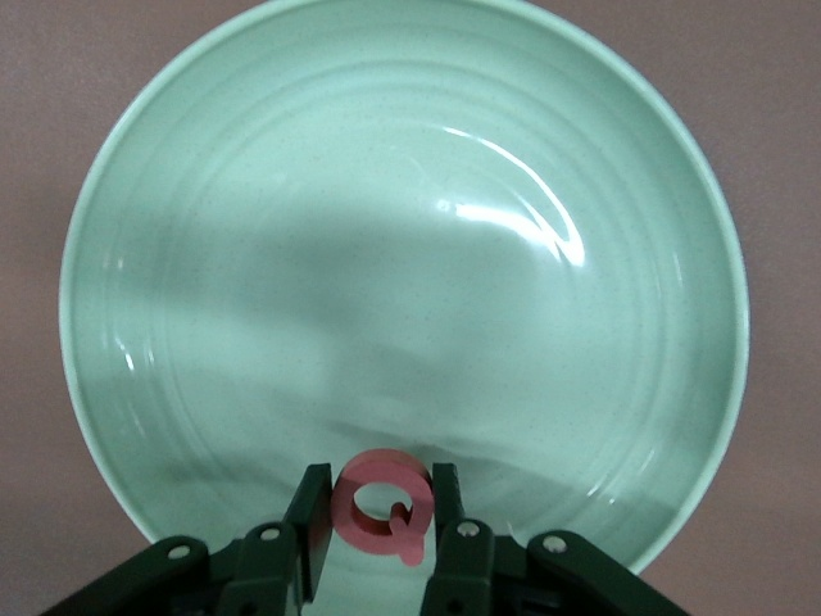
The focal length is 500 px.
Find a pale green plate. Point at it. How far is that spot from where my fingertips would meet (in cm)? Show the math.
Where the fingertips would meet: pixel (380, 490), depth ≈ 16.4 cm
Pale green plate: pixel (420, 227), depth ≈ 15.6 cm
Forward = object depth - fingertip depth = 15.6 - 16.4 = -0.8 cm
Right of the fingertips ≈ 1.3 cm
Down from the fingertips ≈ -8.5 cm
Distance = √(forward² + right² + down²) = √((-0.8)² + 1.3² + (-8.5)²) = 8.6 cm
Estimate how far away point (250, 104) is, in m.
0.149
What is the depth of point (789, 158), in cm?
14.7
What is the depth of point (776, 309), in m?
0.153
